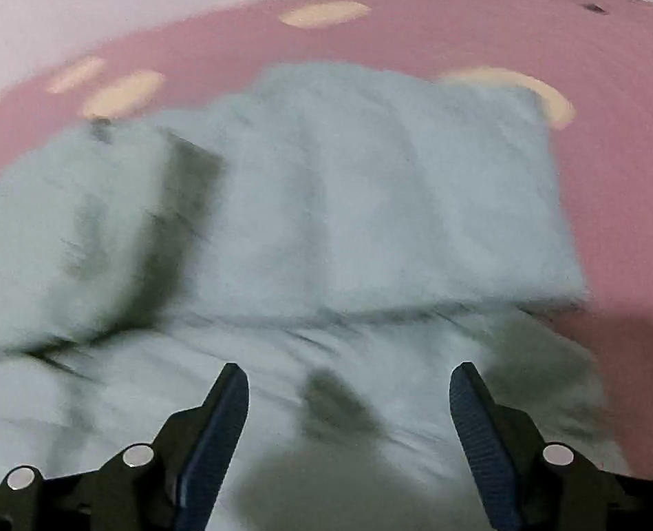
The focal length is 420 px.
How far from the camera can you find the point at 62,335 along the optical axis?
0.175m

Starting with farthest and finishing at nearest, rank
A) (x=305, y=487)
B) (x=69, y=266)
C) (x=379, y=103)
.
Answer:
(x=379, y=103) → (x=69, y=266) → (x=305, y=487)

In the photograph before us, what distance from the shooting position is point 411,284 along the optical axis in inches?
6.60

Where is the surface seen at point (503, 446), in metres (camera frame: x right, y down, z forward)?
(0.036, 0.037, 0.076)

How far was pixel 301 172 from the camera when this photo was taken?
231mm

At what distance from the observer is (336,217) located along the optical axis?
0.202 metres

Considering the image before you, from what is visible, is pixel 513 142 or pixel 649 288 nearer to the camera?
pixel 649 288

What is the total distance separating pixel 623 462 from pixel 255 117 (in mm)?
292

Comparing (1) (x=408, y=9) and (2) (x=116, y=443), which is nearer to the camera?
(2) (x=116, y=443)

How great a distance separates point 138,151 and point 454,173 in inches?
8.52

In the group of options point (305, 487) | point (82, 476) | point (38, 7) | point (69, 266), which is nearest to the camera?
point (82, 476)

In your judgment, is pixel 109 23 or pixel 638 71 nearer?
pixel 638 71

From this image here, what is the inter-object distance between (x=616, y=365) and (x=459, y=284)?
7.8 cm

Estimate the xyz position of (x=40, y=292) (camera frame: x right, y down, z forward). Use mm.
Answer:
(-160, 14, 198)

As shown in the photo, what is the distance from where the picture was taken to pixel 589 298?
0.168 metres

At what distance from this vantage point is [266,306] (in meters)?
0.171

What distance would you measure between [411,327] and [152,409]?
10.3 cm

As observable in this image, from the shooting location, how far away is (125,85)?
0.438m

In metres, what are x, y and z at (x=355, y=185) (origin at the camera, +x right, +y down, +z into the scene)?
(0.015, -0.041, 0.216)

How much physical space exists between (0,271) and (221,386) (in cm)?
22.4

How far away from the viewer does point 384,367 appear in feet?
0.479

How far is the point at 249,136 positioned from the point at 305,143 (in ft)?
0.141

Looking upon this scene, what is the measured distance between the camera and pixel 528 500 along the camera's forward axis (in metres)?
0.064
